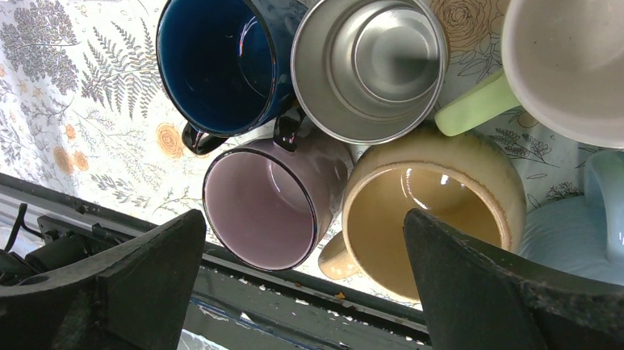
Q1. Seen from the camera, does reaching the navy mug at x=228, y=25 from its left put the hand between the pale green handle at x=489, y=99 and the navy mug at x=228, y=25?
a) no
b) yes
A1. a) no

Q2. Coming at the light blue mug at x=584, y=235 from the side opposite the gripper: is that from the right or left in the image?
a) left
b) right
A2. b) right

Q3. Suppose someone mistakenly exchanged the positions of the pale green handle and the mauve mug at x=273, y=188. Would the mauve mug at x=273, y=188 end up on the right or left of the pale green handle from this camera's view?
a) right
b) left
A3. a) right

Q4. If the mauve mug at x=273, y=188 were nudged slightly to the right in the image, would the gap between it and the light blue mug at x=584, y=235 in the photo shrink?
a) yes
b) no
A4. a) yes

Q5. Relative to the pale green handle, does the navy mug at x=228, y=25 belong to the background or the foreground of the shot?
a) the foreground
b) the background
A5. b) the background

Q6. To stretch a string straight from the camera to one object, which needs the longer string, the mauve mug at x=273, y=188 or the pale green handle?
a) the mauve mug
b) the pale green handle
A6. a) the mauve mug

